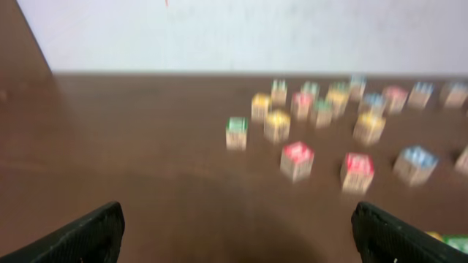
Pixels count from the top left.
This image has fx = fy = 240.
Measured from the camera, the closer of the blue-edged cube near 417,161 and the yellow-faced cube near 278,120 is the blue-edged cube.
